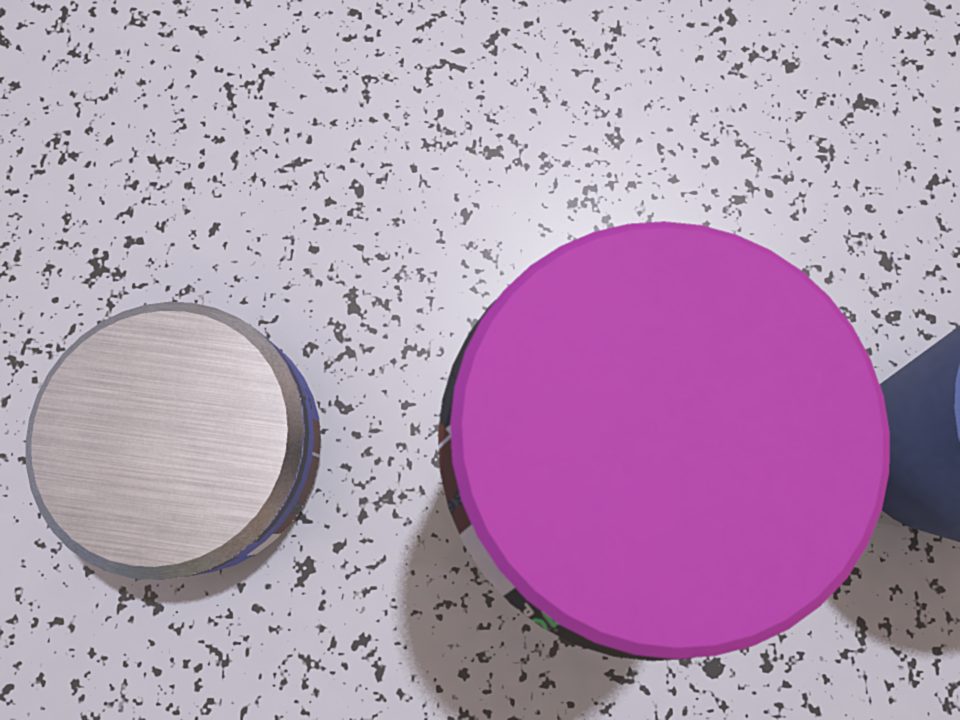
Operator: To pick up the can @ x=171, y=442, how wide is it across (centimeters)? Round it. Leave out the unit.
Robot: 9
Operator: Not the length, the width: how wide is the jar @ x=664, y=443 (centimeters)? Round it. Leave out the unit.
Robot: 8
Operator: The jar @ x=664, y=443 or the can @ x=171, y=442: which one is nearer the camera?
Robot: jar
